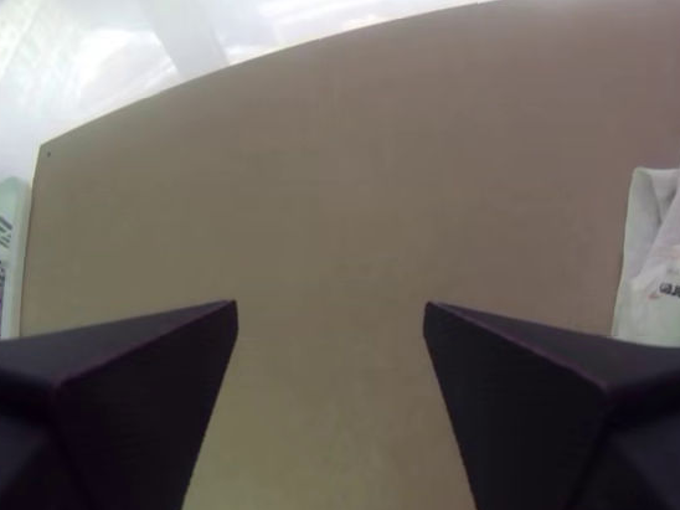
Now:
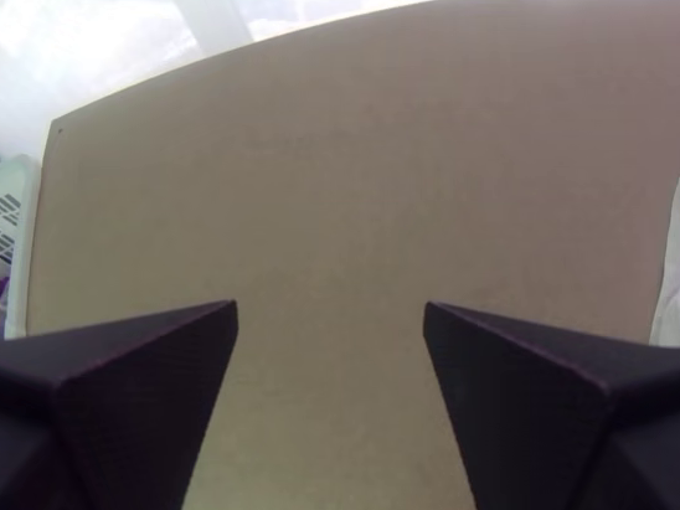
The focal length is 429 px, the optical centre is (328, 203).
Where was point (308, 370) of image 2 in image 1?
[290, 367]
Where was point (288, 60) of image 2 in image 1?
[263, 81]
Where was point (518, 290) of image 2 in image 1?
[484, 284]
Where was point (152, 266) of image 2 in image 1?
[140, 277]
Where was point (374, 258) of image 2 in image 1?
[347, 260]
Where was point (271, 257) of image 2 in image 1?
[251, 264]
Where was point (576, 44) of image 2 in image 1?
[534, 52]
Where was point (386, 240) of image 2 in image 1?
[358, 243]
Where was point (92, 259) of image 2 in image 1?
[84, 274]
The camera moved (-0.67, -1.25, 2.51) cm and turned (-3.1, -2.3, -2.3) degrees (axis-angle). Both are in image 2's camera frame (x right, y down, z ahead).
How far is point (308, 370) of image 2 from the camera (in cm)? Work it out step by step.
In image 1: (290, 367)
Lens distortion: too large to triangulate
Depth by eye ≈ 28.5 cm
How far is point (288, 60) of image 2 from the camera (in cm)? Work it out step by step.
In image 1: (263, 81)
Lens distortion: small
Corrected for the turn = (263, 81) rotated by (3.1, 2.3, 2.3) degrees = (285, 54)
Shift in y = 54 - 60 = -6 px, too small to triangulate
Depth by eye ≈ 41.7 cm
